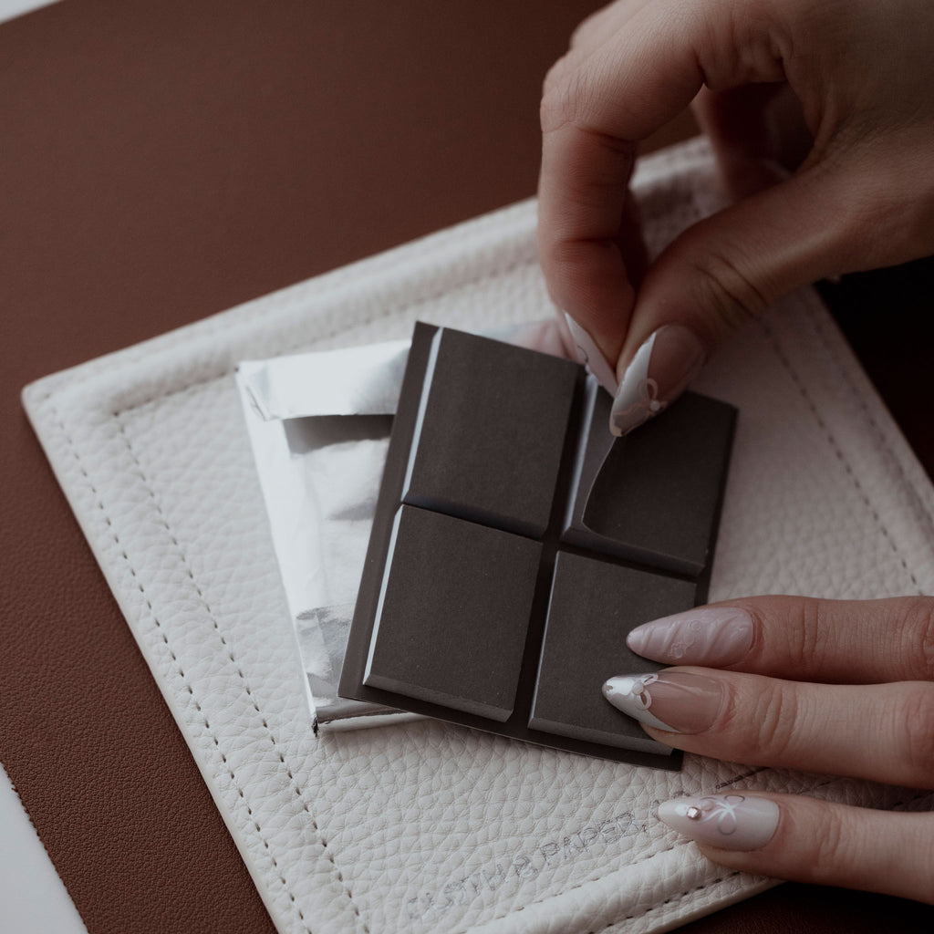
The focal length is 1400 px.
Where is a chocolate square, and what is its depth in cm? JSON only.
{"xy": [453, 613], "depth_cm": 23.6}
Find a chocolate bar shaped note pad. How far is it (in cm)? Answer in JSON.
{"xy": [530, 544], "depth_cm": 24.5}
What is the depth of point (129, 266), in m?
0.268
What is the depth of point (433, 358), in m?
0.249
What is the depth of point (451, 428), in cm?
24.5
